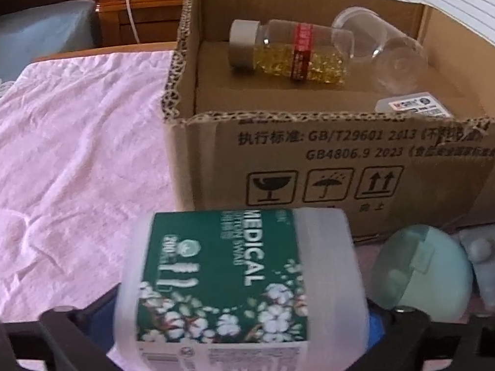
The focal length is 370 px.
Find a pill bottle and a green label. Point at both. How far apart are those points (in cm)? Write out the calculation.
Pill bottle: pixel (288, 52), depth ≈ 24.9 cm
Green label: pixel (239, 290), depth ≈ 11.0 cm
Offset across the image ≈ 14.1 cm
Depth offset = 24.9 − 11.0 = 13.9 cm
Straight-line distance = √(offset across the image² + depth offset²) = √(14.1² + 13.9²) = 19.8 cm
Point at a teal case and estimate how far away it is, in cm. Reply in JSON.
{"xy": [421, 270], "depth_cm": 14.5}
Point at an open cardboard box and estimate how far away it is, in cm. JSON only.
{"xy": [377, 158], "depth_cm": 13.9}
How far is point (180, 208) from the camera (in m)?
0.153
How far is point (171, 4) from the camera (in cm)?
73.5
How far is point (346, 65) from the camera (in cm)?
25.2
